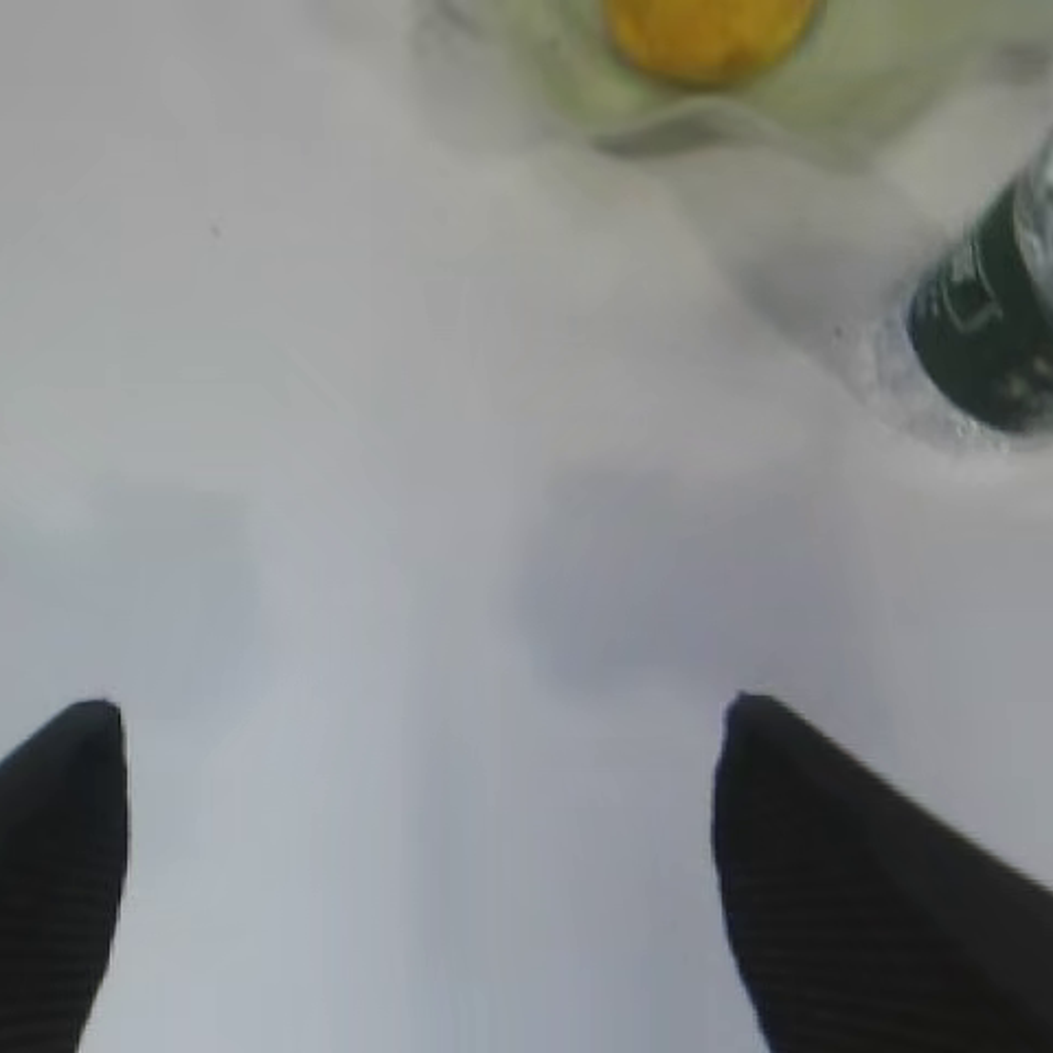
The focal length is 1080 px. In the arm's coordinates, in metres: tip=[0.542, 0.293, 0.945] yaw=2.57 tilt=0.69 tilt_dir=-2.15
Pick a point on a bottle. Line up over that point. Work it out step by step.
Bottle: at (1027, 306)
Where the gripper would land: (410, 817)
Offset right in the image ≈ 0.136 m
Offset up in the image ≈ 0.109 m
Image right, in the arm's axes = (cos(yaw), sin(yaw)) = (cos(2.57), sin(2.57)) = (-0.841, 0.541)
Image up, in the arm's axes = (-sin(yaw), cos(yaw)) = (-0.541, -0.841)
Move = offset right * image right + offset up * image up = 0.136 * (-0.841, 0.541) + 0.109 * (-0.541, -0.841) = (-0.173, -0.018) m
New position = tip + move = (0.542, 0.293) + (-0.173, -0.018) = (0.369, 0.275) m
Length of the move = sqrt((-0.173)^2 + (-0.018)^2) = 0.174 m
Lined up before moving (within 0.02 m)? 0.174 >= 0.02, so no
